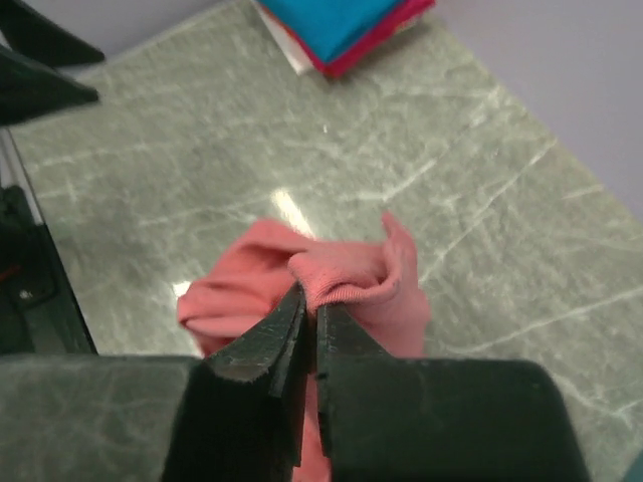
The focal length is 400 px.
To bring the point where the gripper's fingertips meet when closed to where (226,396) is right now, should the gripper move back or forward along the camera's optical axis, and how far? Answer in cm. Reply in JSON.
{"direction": "back", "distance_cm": 10.8}

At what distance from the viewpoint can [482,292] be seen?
510mm

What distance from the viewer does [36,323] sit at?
20.80 inches

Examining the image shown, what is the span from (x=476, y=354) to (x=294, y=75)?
501 mm

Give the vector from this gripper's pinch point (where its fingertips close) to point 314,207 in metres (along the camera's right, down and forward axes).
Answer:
(-0.015, -0.064, 0.415)

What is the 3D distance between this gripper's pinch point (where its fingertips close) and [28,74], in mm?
324

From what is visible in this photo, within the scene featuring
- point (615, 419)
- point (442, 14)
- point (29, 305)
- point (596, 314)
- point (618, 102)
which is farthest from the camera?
point (442, 14)

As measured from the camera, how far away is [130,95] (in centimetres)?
65.5

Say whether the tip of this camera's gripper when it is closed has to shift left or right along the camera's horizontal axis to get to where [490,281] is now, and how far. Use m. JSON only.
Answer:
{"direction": "right", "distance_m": 0.217}

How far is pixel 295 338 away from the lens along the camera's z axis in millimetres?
90

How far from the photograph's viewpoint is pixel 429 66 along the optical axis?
636 mm

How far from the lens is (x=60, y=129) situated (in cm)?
64.1

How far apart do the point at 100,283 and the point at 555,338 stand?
605 mm

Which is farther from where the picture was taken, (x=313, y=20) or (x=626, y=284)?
(x=313, y=20)

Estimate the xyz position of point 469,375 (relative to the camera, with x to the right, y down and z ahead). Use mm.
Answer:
(12, 11, 33)

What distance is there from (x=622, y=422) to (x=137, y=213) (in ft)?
2.238

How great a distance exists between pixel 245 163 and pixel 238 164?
1.1 centimetres

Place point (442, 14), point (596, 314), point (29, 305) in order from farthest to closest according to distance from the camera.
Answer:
point (442, 14)
point (29, 305)
point (596, 314)

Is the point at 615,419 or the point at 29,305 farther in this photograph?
the point at 29,305

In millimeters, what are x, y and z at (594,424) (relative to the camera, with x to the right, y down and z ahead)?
(307, 215, 452)

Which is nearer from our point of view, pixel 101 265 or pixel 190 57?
pixel 101 265

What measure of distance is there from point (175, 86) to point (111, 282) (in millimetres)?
336

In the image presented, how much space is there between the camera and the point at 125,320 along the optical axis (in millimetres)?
527

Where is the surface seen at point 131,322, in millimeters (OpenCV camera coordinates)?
(-265, 112, 525)

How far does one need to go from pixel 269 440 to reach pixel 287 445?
12mm

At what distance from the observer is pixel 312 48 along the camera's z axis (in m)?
0.575

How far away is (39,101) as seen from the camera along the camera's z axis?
32.7cm
